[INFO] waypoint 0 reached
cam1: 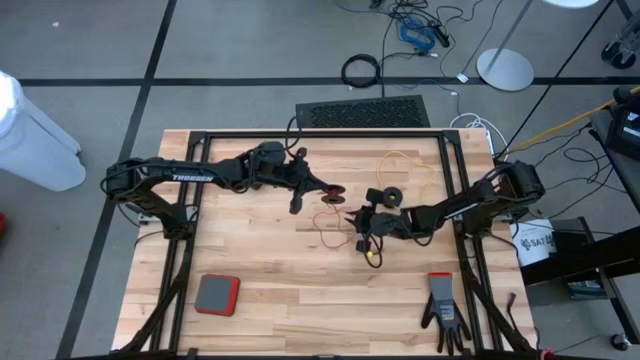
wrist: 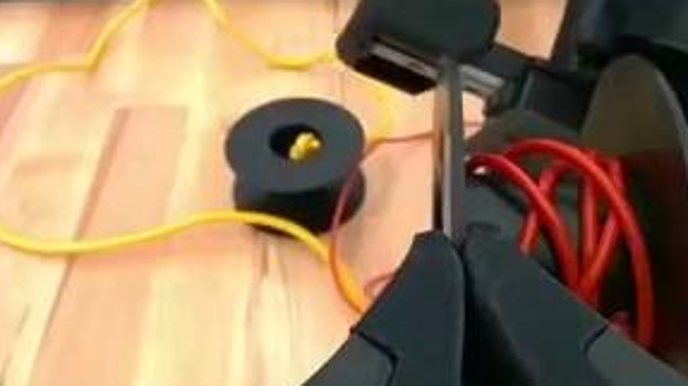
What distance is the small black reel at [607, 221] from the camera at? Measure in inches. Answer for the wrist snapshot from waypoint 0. 5.3 inches.
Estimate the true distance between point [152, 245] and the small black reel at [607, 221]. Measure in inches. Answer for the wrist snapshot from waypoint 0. 11.2 inches.
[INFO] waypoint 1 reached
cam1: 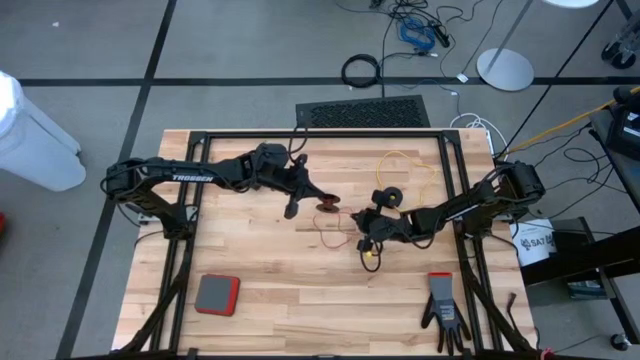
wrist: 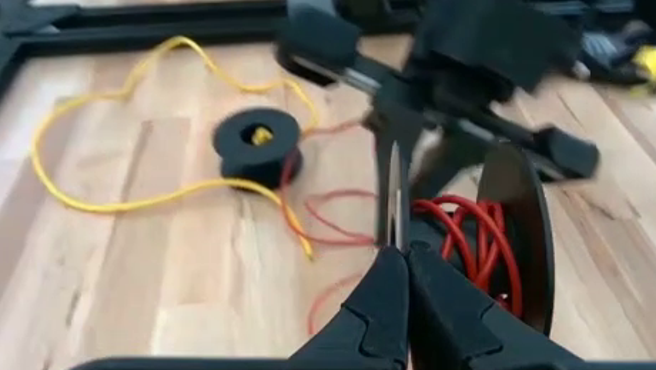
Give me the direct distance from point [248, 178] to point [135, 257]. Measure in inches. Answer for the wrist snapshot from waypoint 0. 2.6 inches.
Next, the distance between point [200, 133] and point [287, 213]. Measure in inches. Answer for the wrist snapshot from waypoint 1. 5.2 inches.
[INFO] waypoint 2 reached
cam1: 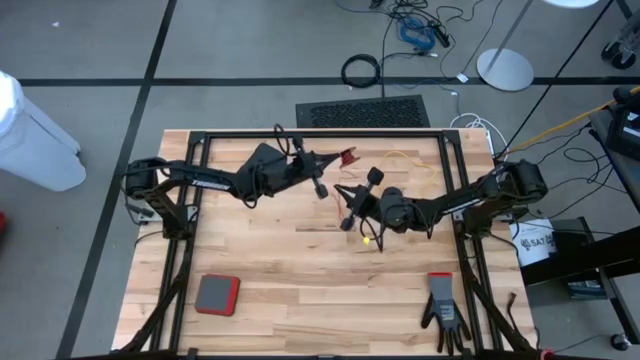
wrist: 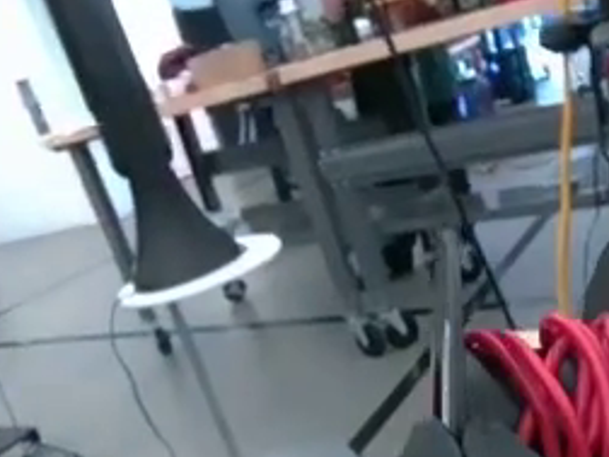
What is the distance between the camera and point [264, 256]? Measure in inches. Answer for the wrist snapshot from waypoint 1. 13.0 inches.
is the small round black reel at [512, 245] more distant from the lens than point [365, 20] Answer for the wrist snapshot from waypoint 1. No.
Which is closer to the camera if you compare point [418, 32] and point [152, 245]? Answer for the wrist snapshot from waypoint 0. Point [418, 32].
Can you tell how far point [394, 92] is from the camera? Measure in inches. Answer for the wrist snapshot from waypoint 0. 18.2 inches.
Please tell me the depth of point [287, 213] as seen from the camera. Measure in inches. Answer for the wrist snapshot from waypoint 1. 13.7 inches.
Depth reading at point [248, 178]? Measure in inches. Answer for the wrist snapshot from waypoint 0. 14.5 inches.
